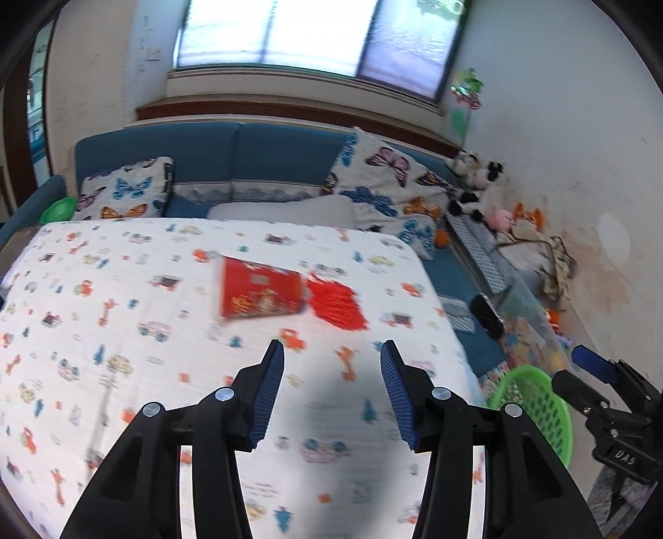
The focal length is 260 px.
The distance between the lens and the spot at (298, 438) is 0.240 metres.
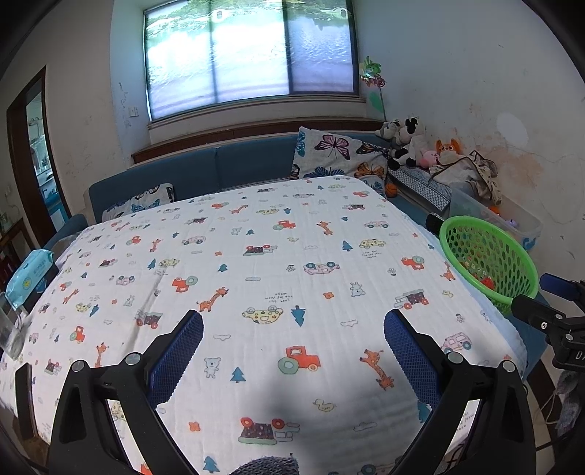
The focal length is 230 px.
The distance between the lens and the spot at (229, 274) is 0.342 metres.
